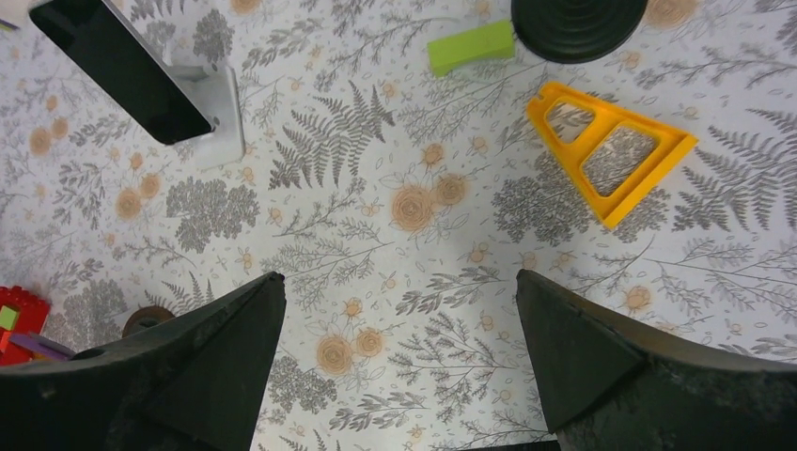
Question: Pushing the phone leftward: does that bring it nearer the image centre?
A. no
B. yes
Answer: A. no

Question: Turn the picture a quarter turn clockwise: would the green block at (485, 42) be below or above the phone?
A. below
B. above
Answer: A. below

